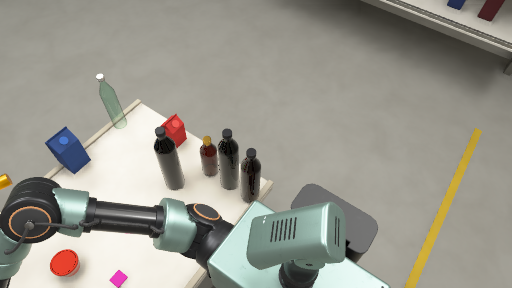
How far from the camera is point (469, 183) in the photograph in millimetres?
2457

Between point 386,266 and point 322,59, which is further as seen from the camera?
point 322,59

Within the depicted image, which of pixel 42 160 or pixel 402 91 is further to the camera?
pixel 402 91

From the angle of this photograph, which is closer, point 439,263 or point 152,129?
point 152,129

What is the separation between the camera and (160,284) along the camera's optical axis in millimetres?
1282

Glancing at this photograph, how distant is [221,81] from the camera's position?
2.929 m

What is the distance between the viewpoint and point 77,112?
270.7cm

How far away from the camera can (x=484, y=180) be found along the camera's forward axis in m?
2.474

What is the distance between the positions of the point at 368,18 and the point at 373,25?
0.346ft

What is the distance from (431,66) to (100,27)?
9.385ft

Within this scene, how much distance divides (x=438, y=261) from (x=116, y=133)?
74.50 inches

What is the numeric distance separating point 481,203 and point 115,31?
3116mm

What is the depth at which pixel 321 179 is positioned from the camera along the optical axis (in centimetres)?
244.2

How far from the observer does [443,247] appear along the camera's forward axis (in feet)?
7.212

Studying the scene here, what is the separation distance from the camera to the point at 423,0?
269.6 cm

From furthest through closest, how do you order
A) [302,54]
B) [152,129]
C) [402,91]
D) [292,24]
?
[292,24], [302,54], [402,91], [152,129]

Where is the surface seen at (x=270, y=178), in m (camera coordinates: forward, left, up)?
(2.435, -0.095, -0.226)

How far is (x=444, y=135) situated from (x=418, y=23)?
1.222 metres

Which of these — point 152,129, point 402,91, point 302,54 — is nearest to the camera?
point 152,129

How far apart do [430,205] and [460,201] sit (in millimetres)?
205

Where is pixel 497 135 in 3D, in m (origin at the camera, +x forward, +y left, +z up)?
(2.697, -1.753, 0.062)

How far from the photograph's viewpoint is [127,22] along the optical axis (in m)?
3.316

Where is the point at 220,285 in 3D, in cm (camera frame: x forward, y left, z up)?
(78.7, 7.5, -30.0)
